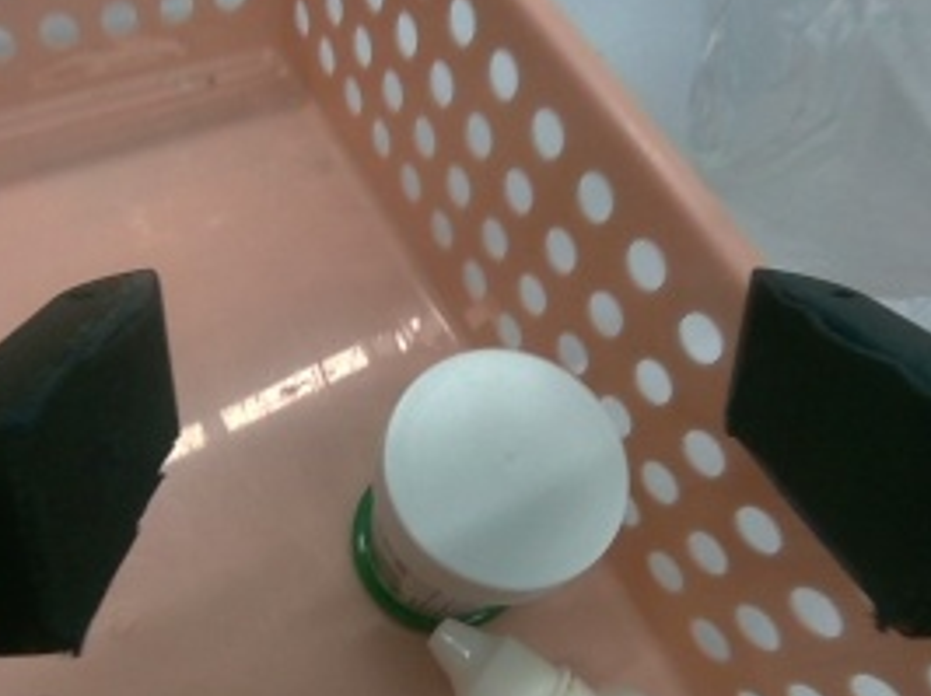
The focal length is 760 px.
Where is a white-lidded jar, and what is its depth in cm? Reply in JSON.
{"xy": [498, 494], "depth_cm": 11.7}
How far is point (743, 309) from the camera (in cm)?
10.5
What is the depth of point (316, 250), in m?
0.195
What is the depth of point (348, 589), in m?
0.160
